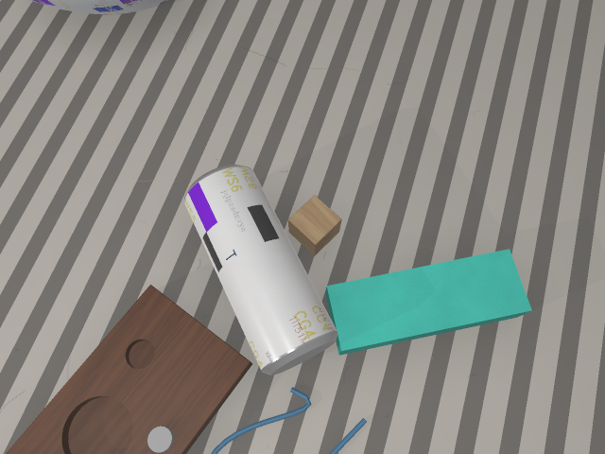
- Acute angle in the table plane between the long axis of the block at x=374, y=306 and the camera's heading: 79 degrees
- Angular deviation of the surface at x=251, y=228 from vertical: 77 degrees
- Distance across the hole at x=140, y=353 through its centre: 1.9 cm
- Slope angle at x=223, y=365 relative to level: 0 degrees
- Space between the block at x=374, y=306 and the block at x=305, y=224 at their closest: 2.9 cm
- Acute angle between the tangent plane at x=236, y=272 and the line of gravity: 56 degrees
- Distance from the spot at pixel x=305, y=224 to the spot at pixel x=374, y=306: 7.2 cm
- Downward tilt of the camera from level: 69 degrees
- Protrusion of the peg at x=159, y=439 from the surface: 0.7 cm
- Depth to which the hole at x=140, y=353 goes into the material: 0.7 cm
